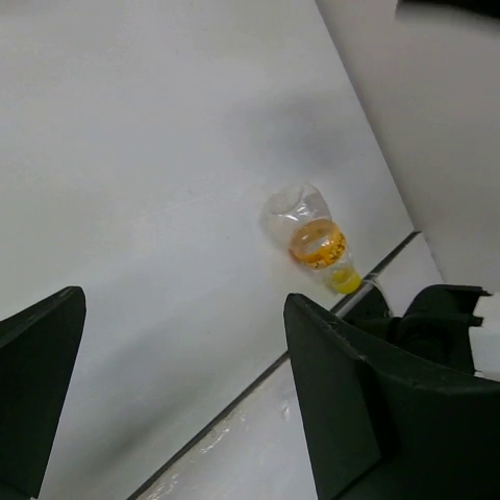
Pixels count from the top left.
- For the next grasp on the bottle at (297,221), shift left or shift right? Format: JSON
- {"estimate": "right"}
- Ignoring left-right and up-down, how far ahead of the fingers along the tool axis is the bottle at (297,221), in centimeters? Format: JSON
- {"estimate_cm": 25}
